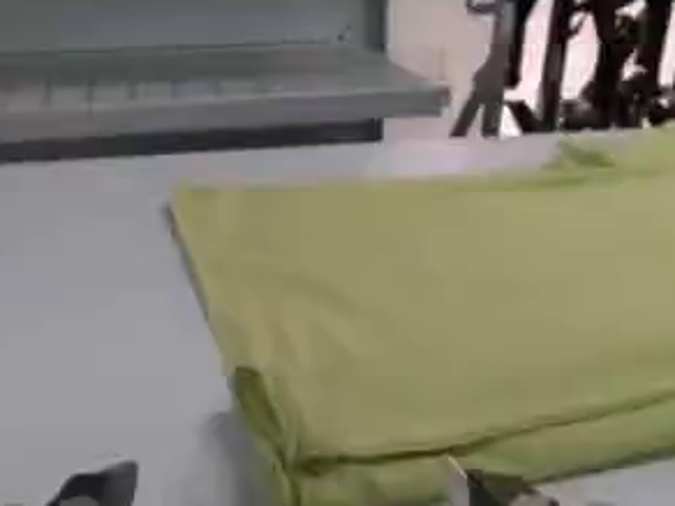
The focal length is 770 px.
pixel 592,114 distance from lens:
1214 millimetres.
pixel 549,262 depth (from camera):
397 millimetres.
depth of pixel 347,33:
1361 millimetres.
